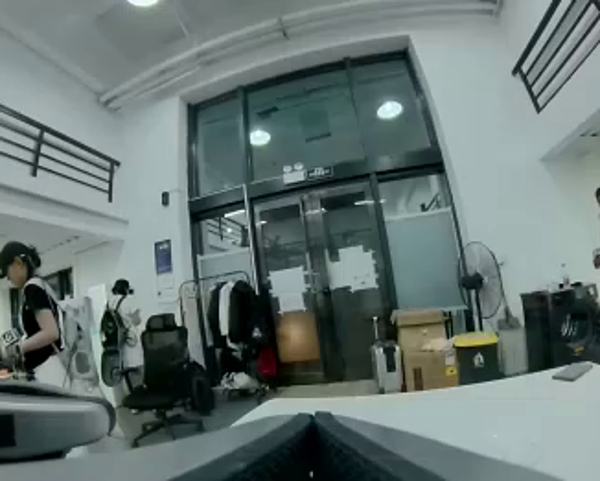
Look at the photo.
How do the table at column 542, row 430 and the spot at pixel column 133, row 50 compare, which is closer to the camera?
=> The table at column 542, row 430
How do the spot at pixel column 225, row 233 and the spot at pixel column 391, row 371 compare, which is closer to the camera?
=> The spot at pixel column 391, row 371
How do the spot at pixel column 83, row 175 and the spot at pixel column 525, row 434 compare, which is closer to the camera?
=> The spot at pixel column 525, row 434
